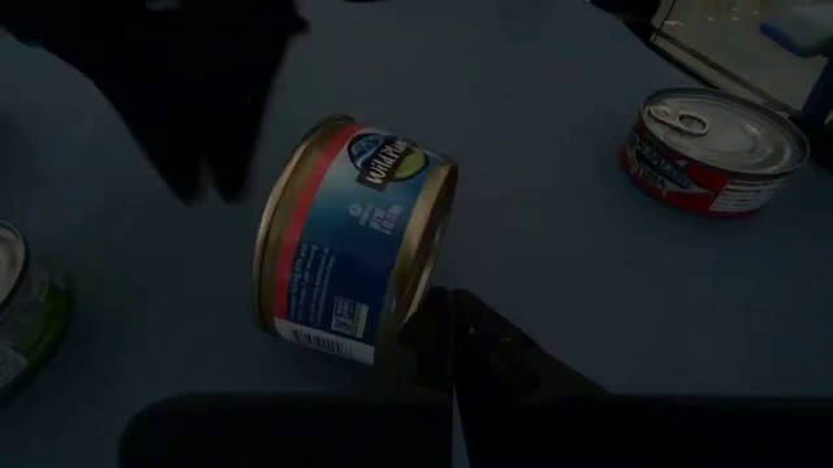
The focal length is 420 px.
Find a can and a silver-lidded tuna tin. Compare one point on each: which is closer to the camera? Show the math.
Can: pixel (357, 212), depth ≈ 12.4 cm
Silver-lidded tuna tin: pixel (35, 300), depth ≈ 16.3 cm
Depths: 12.4 < 16.3
Answer: can
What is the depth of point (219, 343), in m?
0.172
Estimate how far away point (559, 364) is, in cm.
6.8
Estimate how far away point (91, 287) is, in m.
0.189
